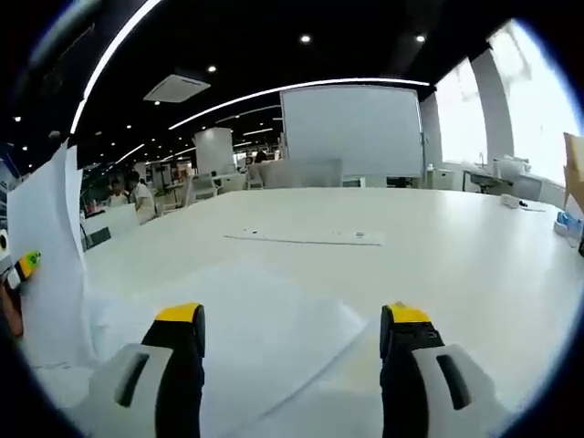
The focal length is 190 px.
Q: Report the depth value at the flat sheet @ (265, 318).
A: 16.2 centimeters.
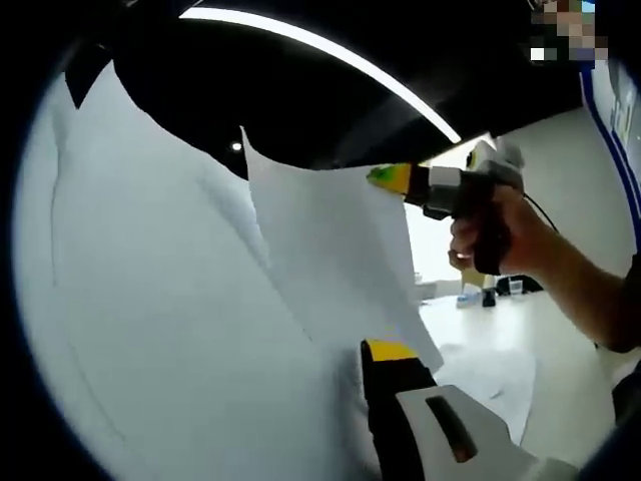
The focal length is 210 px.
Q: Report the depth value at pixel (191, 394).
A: 4.8 centimeters.
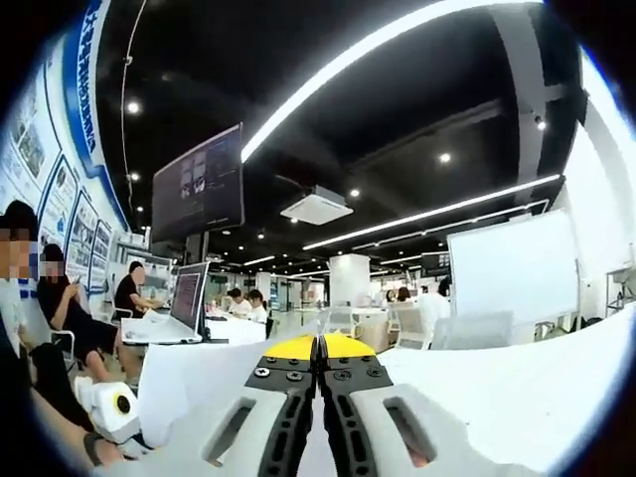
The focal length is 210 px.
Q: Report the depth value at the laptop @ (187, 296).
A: 63.8 centimeters.
